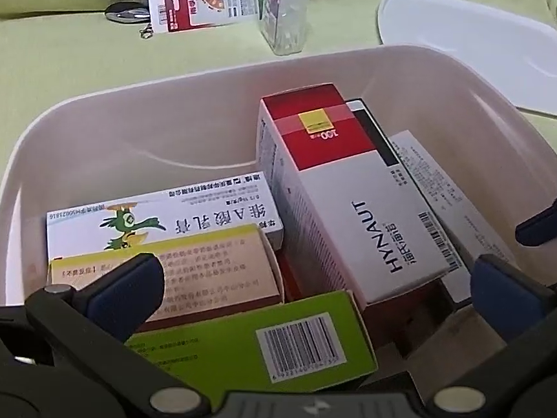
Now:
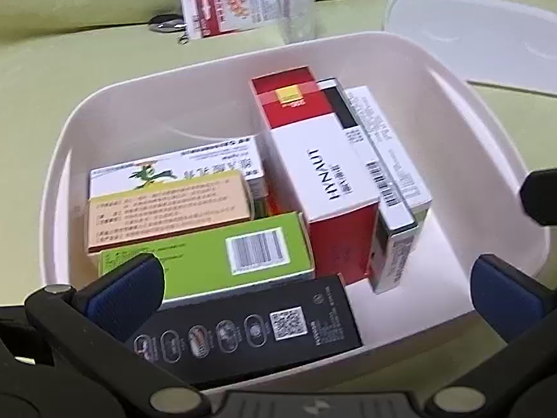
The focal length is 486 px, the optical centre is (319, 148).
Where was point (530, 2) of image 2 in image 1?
[524, 12]
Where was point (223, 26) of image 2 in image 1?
[194, 19]
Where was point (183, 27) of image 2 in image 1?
[147, 18]
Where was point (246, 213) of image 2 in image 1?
[274, 289]
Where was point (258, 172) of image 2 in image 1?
[275, 224]
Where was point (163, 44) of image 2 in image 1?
[124, 38]
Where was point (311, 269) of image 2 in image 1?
[374, 370]
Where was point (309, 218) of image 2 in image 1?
[365, 298]
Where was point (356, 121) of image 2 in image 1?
[395, 156]
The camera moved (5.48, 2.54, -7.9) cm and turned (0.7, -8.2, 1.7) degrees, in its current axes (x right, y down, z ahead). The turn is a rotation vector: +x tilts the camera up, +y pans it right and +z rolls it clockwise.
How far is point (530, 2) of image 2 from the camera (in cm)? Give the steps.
In image 1: (524, 12)
Lens distortion: too large to triangulate
Depth ≈ 67.8 cm
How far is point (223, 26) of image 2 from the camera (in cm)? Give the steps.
In image 1: (194, 19)
Lens distortion: too large to triangulate
Depth ≈ 59.6 cm
